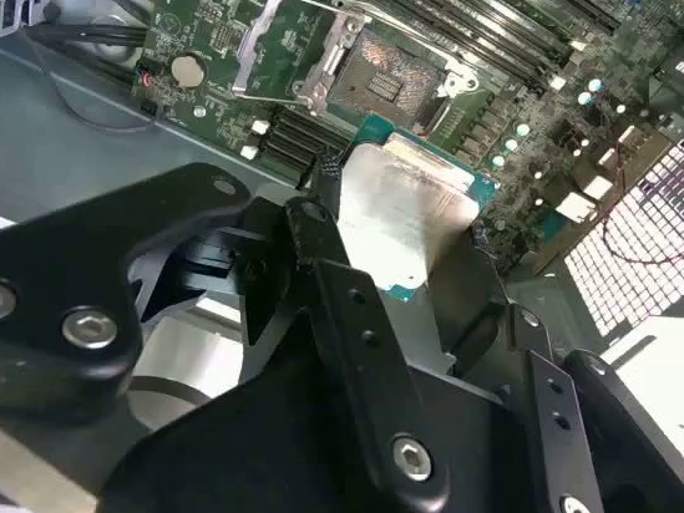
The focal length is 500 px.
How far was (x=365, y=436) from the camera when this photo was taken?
0.203ft

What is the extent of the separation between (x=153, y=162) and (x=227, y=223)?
0.726ft

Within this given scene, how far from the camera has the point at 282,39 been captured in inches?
11.73

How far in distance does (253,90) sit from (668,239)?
26.3cm

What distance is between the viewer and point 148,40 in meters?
0.304

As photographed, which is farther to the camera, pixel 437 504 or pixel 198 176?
pixel 198 176

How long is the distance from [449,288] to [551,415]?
0.065 meters

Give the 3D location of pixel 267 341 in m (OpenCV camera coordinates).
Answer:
(-0.015, 0.017, 0.099)

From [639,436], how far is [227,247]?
8.9cm

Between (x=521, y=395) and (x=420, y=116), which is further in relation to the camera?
(x=420, y=116)

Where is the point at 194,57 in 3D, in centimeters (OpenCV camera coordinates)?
(-9.1, -12.3, 30.4)

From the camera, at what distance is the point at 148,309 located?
0.099 m

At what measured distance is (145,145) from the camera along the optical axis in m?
0.307

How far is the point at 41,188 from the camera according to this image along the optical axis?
23.5 cm

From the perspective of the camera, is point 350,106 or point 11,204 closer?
point 11,204

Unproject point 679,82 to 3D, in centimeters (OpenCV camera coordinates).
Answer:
(19.5, -10.0, 27.2)

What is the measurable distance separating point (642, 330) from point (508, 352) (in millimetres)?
187

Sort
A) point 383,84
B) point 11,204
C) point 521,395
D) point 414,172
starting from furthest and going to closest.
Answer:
point 383,84, point 11,204, point 414,172, point 521,395

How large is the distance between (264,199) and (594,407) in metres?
0.085

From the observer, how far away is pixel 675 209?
26.6 centimetres

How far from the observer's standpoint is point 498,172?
0.342 m

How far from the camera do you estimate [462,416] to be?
0.082 meters

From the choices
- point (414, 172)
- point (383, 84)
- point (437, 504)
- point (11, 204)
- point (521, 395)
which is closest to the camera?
point (437, 504)
